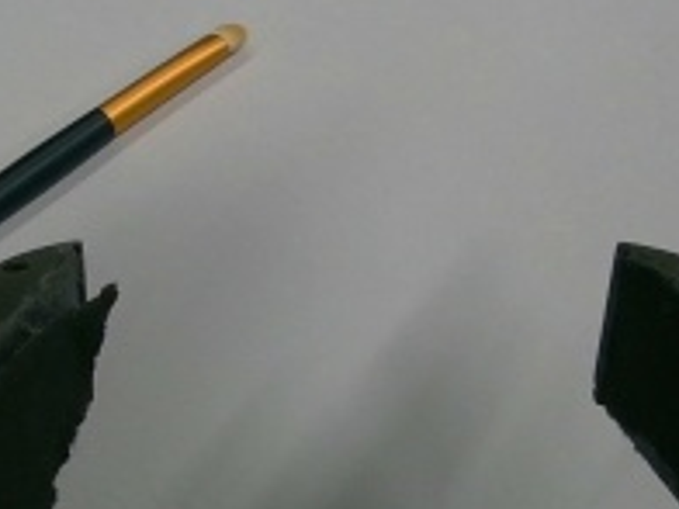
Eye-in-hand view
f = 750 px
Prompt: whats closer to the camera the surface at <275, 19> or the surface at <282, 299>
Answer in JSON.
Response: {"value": "surface at <282, 299>"}

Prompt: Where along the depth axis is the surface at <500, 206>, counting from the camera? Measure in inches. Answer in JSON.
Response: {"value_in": 6.8}

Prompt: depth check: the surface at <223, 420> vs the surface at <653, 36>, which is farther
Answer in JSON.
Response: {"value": "surface at <653, 36>"}

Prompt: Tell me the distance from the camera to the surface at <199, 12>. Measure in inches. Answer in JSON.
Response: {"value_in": 7.5}

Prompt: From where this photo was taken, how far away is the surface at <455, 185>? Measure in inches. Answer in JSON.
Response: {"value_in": 6.9}

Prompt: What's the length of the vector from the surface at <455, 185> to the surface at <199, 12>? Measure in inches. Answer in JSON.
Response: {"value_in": 3.1}

